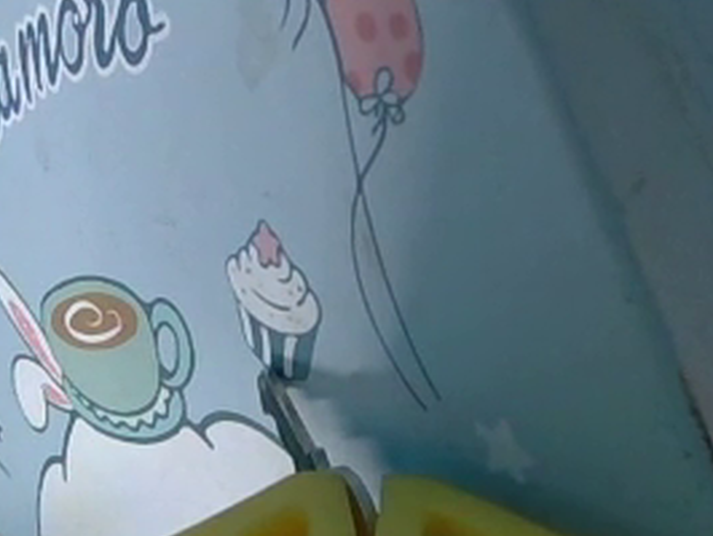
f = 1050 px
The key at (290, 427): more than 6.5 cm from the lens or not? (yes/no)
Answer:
Yes
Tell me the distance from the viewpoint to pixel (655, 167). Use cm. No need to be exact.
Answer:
Approximately 8 cm.
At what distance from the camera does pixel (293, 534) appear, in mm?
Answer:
The camera is 85 mm from pixel (293, 534).
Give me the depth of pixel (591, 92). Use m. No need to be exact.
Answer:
It's roughly 0.08 m from the lens.
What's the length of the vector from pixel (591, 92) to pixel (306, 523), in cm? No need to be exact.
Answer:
Approximately 4 cm.
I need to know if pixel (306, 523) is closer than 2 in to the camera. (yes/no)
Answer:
No
